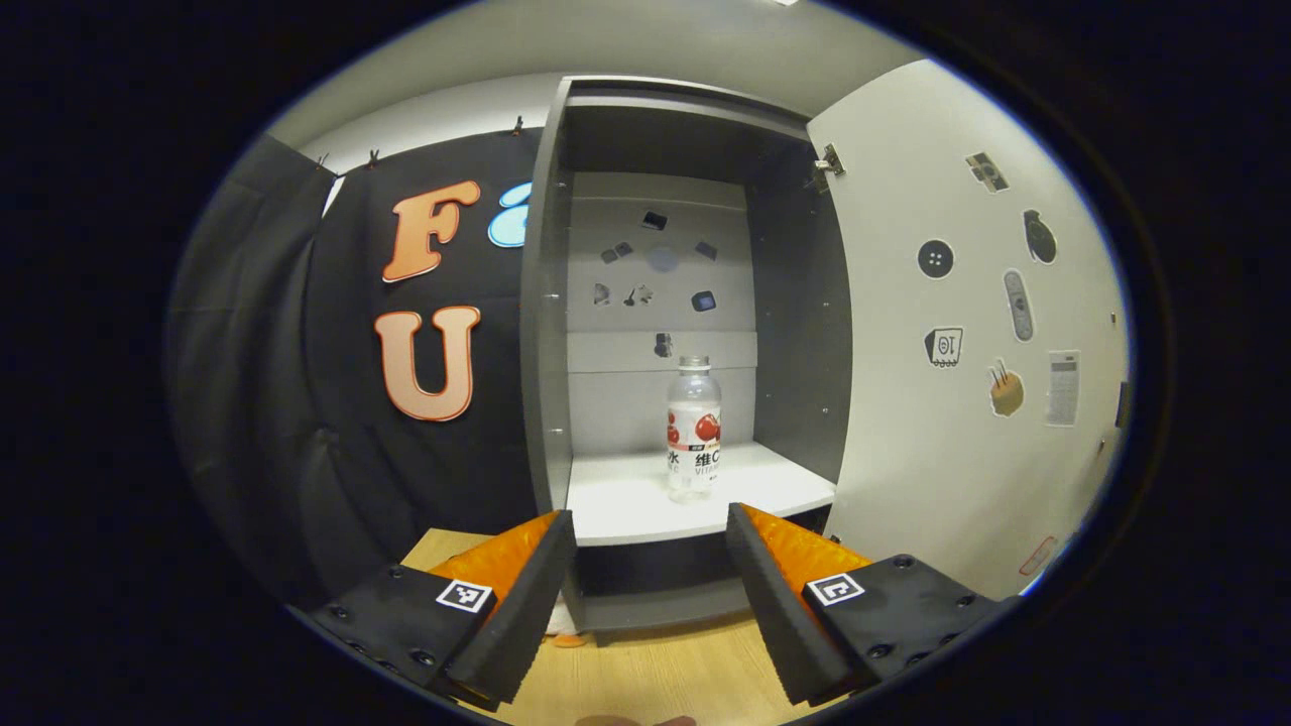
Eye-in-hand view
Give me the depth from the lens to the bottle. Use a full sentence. In this image, the depth of the bottle is roughly 35.9 centimetres.
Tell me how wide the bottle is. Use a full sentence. The true width of the bottle is 6.3 centimetres.
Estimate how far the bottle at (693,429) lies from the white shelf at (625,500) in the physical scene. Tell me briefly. Straight-line distance, the white shelf to the bottle: 14.5 centimetres.
